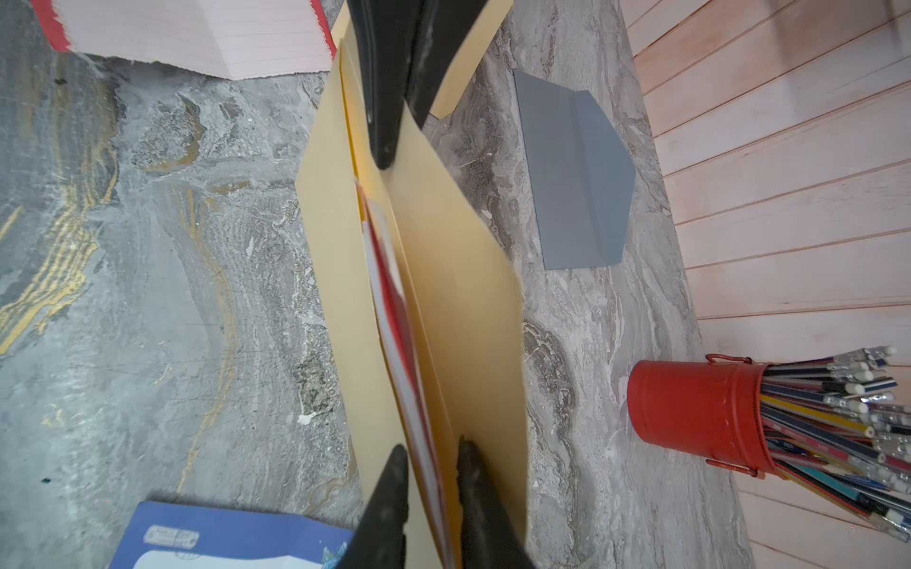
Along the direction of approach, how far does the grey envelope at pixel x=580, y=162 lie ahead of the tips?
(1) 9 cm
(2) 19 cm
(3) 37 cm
3
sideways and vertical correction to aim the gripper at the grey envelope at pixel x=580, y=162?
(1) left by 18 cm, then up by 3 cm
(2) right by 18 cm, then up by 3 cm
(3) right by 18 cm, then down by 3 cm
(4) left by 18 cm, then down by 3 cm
2
